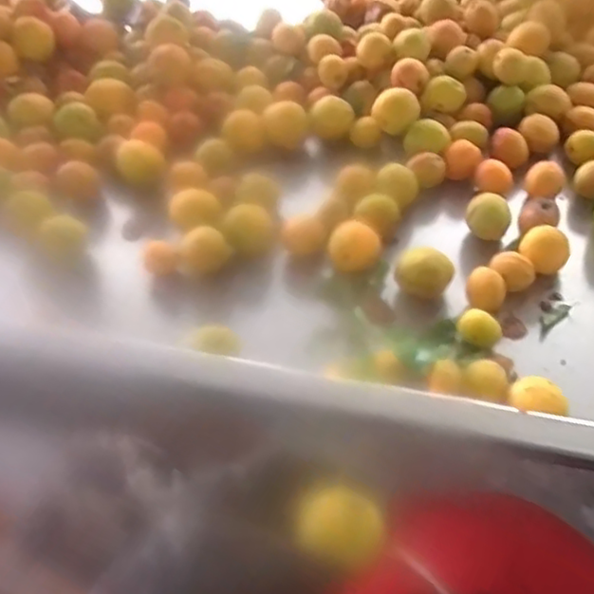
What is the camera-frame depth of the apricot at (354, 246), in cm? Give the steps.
Edge pixels: (326, 245), (382, 245)
Real size across the line of sight ≈ 4.9 cm
Size in pixels = 382 - 326 = 56 px
Focal length ≈ 680 px
Distance = focal length * real size / size in pixels = 680 * 4.9 / 56 = 59.5 cm
